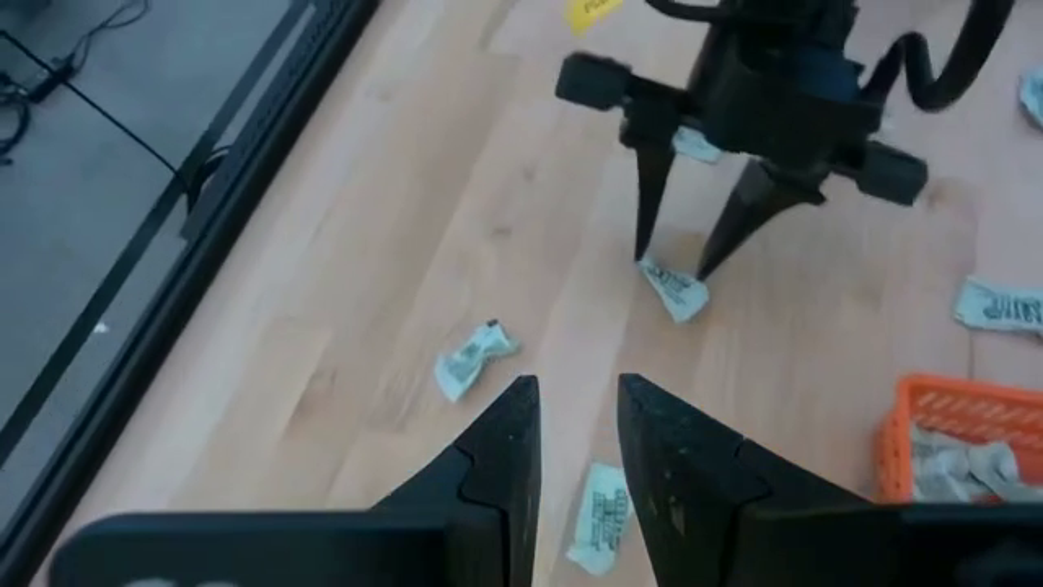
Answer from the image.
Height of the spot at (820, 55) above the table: 5.8 inches
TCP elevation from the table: 8.2 inches
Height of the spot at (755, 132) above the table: 5.1 inches
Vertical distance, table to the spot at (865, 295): 0.0 inches
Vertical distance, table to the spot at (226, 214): 0.7 inches
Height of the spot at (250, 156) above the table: 0.7 inches
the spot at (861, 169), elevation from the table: 3.7 inches
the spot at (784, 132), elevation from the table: 5.2 inches
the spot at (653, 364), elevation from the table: 0.0 inches
